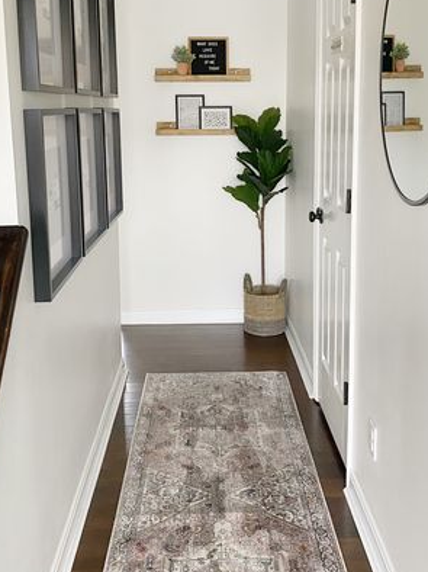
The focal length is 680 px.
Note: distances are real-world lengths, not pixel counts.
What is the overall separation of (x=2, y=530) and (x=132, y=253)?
10.4ft

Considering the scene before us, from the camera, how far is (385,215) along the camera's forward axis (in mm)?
2100

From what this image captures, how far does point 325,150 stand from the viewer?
3.14 meters

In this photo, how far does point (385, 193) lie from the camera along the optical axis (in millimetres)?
2100

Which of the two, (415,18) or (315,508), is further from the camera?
(315,508)

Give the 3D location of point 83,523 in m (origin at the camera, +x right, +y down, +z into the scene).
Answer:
(-0.46, 0.84, 2.52)

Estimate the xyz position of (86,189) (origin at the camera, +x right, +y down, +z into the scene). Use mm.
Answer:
(-466, -354, 2491)

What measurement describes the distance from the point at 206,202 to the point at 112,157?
60.6 inches

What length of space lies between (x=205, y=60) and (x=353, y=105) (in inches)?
84.5

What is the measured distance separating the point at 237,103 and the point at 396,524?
3.12 m

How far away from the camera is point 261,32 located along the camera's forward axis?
4.36 metres

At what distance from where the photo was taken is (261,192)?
170 inches

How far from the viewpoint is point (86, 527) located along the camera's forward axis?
2515 millimetres

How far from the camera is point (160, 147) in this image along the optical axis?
453 cm

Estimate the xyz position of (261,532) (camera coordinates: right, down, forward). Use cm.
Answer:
(17, 85, 245)

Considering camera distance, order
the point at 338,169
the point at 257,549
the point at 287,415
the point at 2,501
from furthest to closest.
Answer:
the point at 287,415
the point at 338,169
the point at 257,549
the point at 2,501

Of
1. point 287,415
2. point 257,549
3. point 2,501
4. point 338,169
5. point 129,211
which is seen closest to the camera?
point 2,501

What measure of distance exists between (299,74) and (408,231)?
230 centimetres

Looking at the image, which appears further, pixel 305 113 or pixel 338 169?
pixel 305 113

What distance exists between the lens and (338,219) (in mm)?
2861

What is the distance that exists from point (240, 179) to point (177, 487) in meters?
2.19

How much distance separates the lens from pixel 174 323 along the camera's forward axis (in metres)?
4.82

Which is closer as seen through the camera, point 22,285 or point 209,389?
point 22,285
